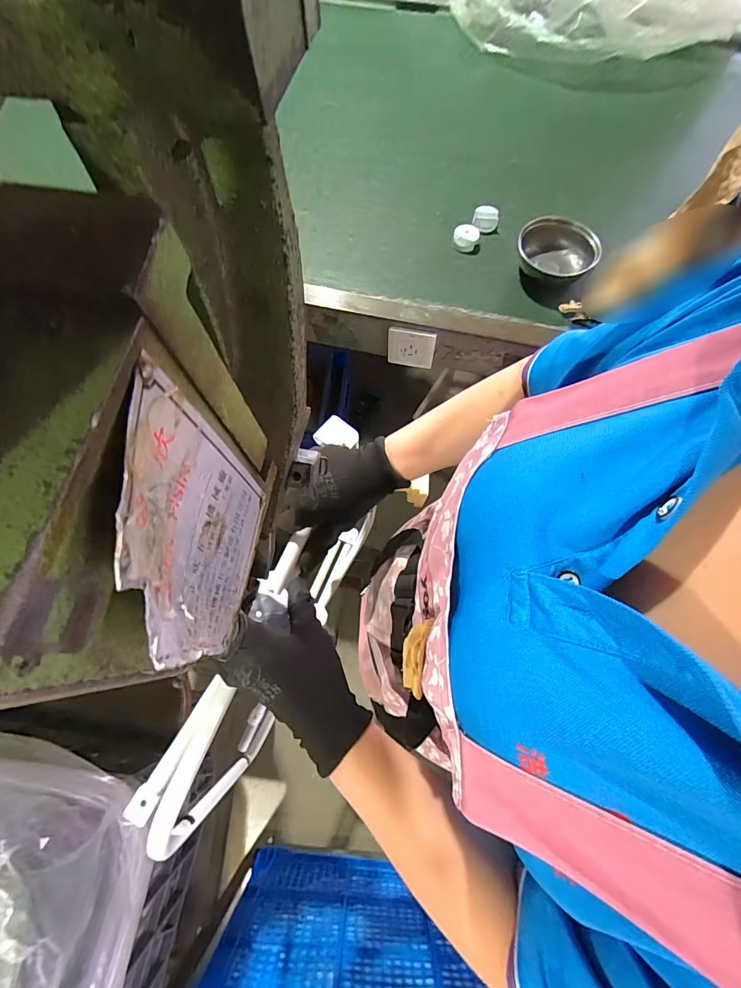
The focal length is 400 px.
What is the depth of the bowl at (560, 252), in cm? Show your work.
Edges: (517, 248), (602, 248)
Real size ≈ 15.5 cm
Size in the image = 602 - 517 = 85 px
Depth = focal length * real size / size in the image = 400 * 15.5 / 85 = 72.9 cm
